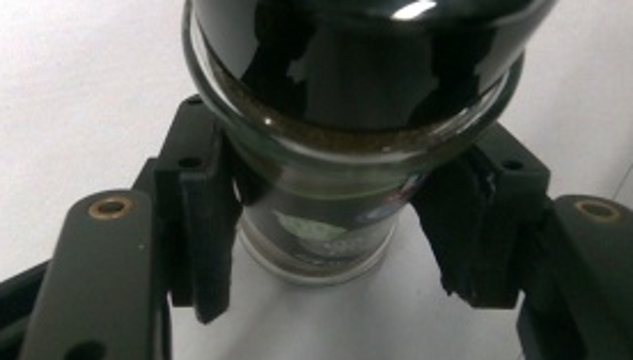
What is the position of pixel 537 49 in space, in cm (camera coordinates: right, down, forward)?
(6.9, -4.1, 15.8)

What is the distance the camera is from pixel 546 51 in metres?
0.158

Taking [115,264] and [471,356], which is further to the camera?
[471,356]

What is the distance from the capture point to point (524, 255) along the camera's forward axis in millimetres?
62

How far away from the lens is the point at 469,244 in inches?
2.58

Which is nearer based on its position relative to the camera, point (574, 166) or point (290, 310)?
point (290, 310)

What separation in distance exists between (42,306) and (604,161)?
0.149 meters

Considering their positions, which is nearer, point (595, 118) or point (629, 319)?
point (629, 319)

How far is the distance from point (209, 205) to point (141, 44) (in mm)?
111

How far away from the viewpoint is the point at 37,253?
0.124 meters

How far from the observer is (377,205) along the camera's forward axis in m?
0.065

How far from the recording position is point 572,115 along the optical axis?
150mm

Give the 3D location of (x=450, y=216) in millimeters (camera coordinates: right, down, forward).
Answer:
(19, 5, 72)

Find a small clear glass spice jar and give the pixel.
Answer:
[324,209]

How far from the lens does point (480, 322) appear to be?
0.125 m

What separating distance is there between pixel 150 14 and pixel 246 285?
91 millimetres

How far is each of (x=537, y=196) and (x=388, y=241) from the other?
0.068 meters

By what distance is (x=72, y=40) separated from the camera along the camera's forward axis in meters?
0.149
